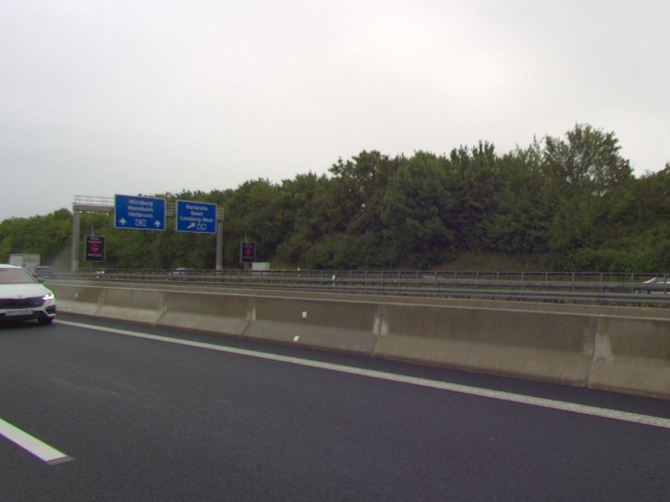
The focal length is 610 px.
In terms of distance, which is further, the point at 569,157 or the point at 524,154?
the point at 524,154

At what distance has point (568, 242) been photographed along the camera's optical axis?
45.4 m

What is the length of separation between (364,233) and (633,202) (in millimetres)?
29388

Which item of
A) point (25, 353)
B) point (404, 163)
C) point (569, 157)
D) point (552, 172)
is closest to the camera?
point (25, 353)

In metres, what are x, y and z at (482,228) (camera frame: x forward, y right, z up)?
(53.71, 13.45, 1.99)

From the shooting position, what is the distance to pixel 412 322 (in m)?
8.79

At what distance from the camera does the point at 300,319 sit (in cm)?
1084

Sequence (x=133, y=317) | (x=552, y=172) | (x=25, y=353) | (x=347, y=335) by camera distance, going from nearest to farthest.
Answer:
1. (x=347, y=335)
2. (x=25, y=353)
3. (x=133, y=317)
4. (x=552, y=172)

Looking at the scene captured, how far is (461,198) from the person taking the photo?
55889 millimetres

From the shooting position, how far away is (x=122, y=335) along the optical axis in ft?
43.6

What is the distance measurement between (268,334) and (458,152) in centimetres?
5284

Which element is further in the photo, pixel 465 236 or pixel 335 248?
pixel 335 248

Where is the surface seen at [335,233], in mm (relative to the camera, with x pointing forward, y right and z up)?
(70649, 276, 1994)

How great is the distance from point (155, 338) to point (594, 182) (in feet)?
153

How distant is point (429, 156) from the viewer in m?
64.7

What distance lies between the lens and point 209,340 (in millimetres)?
12248

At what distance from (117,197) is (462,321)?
65443 millimetres

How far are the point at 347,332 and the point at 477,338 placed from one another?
2.52 m

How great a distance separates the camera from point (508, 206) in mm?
50135

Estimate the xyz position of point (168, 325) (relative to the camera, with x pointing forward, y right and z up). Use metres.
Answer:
(14.00, -3.58, -1.59)

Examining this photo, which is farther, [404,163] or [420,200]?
[404,163]

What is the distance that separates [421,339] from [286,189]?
71.0 meters

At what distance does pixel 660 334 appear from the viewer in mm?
6123
